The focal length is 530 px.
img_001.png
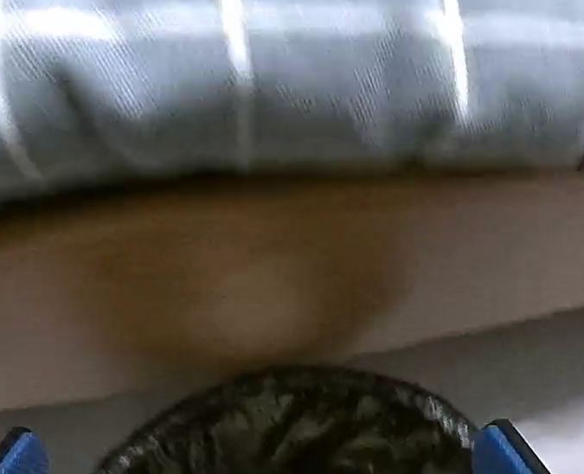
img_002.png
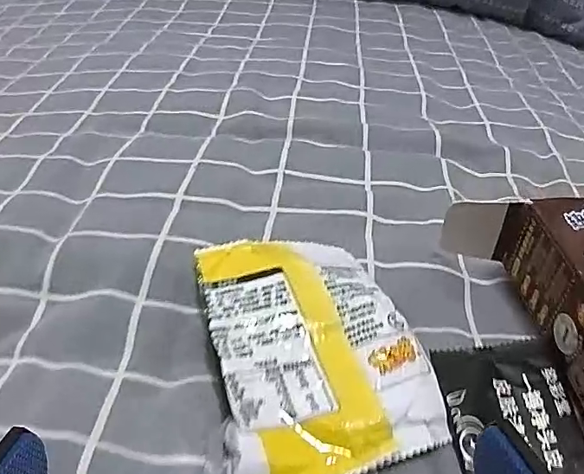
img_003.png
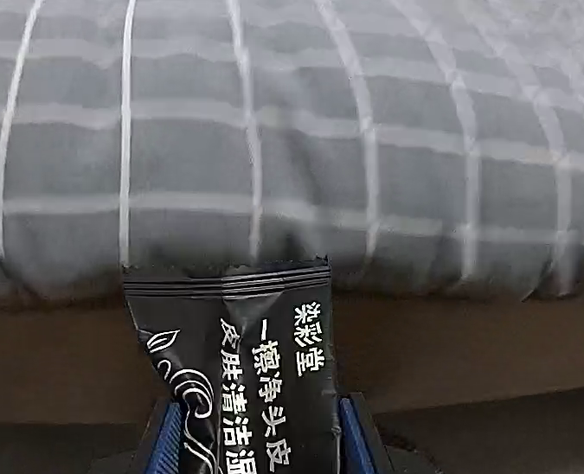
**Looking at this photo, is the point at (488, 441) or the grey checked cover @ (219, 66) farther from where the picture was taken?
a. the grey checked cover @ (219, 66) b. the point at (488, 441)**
b

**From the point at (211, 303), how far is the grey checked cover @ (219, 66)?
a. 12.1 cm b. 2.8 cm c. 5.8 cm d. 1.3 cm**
a

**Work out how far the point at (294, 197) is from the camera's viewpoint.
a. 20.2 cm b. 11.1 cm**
a

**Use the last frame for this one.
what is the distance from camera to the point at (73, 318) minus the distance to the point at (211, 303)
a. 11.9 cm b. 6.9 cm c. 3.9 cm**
a

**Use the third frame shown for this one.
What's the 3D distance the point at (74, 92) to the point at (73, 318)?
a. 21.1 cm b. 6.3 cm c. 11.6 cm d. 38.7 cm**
c

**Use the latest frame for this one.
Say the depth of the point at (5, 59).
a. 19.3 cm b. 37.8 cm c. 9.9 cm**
a

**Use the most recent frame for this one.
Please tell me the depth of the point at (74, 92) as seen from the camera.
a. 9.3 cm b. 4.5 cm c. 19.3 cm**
c

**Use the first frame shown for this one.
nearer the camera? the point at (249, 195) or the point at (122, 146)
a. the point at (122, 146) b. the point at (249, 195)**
a

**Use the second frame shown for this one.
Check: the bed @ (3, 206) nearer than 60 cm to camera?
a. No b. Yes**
b

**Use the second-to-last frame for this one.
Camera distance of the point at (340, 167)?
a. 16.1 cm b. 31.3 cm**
b

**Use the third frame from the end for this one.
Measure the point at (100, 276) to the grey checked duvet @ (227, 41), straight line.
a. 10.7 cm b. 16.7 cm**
a

